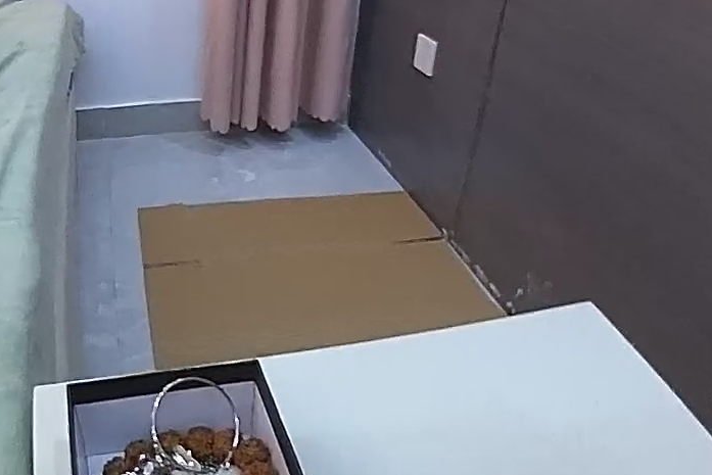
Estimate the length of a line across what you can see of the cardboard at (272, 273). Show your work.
True size ≈ 68.6 cm
Opposite edges: (146, 289), (455, 252)
Apparent size = √((455 − 146)² + (289 − 252)²) = 311 px
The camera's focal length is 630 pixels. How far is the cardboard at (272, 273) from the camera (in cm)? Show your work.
Depth = focal length × true size ÷ apparent size = 630 × 68.6 ÷ 311 = 139.0 cm
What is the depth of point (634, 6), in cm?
78.6
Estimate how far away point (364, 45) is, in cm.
173.7
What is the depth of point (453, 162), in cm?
138.1
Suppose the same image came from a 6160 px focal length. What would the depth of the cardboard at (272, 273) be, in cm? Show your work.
Depth = focal length × true size ÷ apparent size = 6160 × 68.6 ÷ 311 = 1358.8 cm
